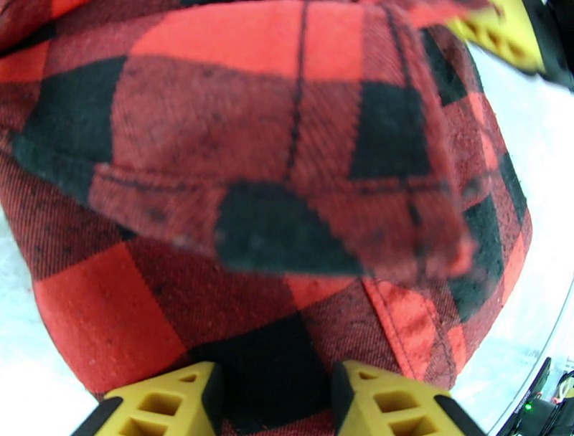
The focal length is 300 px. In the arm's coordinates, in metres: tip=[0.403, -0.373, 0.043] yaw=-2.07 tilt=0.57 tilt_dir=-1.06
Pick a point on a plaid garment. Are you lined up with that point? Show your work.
Plaid garment: at (194, 152)
Where the gripper would land: (288, 372)
Offset right in the image ≈ -0.029 m
Offset up in the image ≈ 0.067 m
Image right, in the arm's axes = (cos(yaw), sin(yaw)) = (cos(-2.07), sin(-2.07)) = (-0.479, -0.878)
Image up, in the arm's axes = (-sin(yaw), cos(yaw)) = (0.878, -0.479)
Move = offset right × image right + offset up × image up = -0.029 × (-0.479, -0.878) + 0.067 × (0.878, -0.479) = (0.073, -0.007) m
Goal = tip + move = (0.403, -0.373) + (0.073, -0.007) = (0.476, -0.380) m
Distance to move = √(0.073² + (-0.007)²) = 0.073 m
Lined up (within 0.02 m)? 0.073 ≥ 0.02, so no
